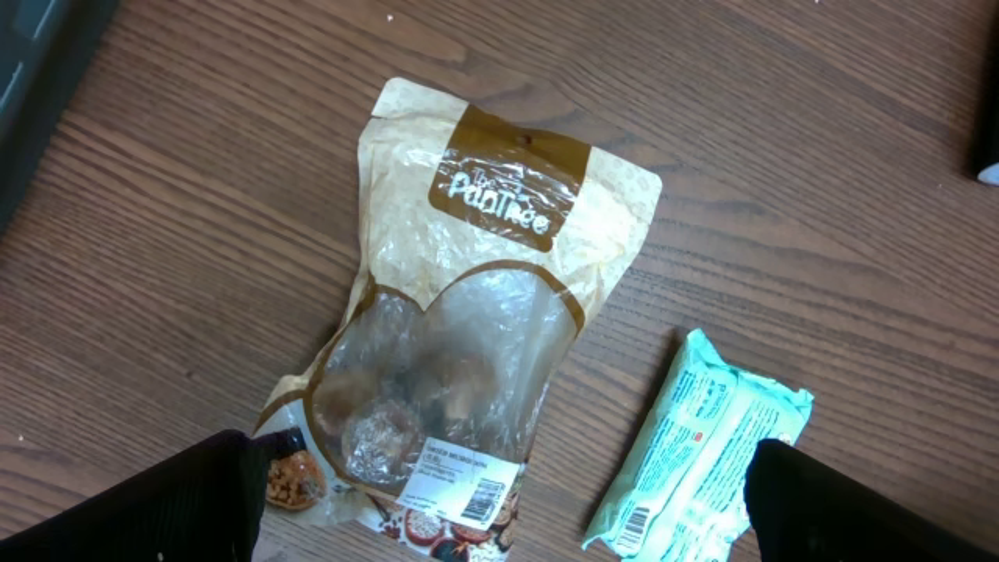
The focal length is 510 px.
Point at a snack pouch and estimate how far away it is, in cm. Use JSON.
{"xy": [508, 211], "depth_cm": 25.2}
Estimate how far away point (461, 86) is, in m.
0.271
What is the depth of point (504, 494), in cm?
24.4
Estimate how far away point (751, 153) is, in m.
0.284
